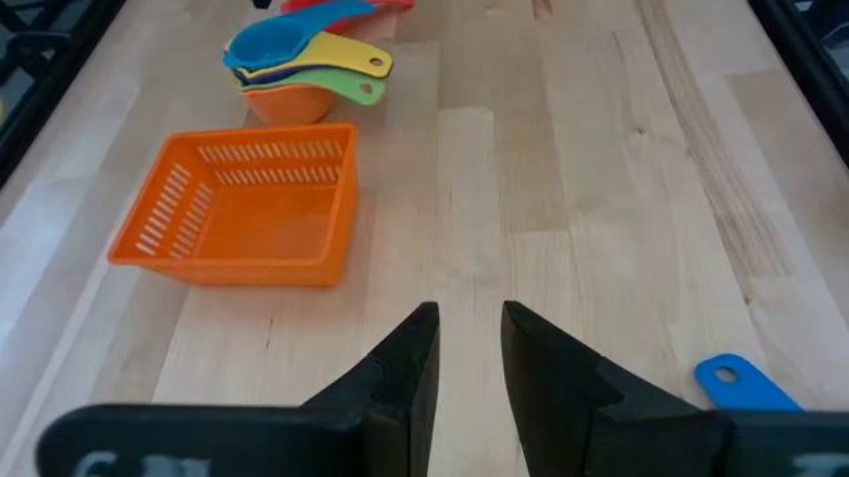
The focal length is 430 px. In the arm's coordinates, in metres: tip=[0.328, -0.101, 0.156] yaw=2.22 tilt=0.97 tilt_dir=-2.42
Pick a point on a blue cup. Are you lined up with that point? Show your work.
Blue cup: at (743, 384)
Going straight down, the gripper lands at: (480, 440)
Offset right in the image ≈ 0.141 m
Offset up in the image ≈ 0.020 m
Image right, in the arm's axes = (cos(yaw), sin(yaw)) = (cos(2.22), sin(2.22)) = (-0.605, 0.797)
Image up, in the arm's axes = (-sin(yaw), cos(yaw)) = (-0.797, -0.605)
Move = offset right × image right + offset up × image up = 0.141 × (-0.605, 0.797) + 0.020 × (-0.797, -0.605) = (-0.101, 0.100) m
Target = tip + move = (0.328, -0.101) + (-0.101, 0.100) = (0.227, -0.001) m
Length of the move = √((-0.101)² + 0.100²) = 0.142 m
Lined up (within 0.02 m)? 0.142 ≥ 0.02, so no
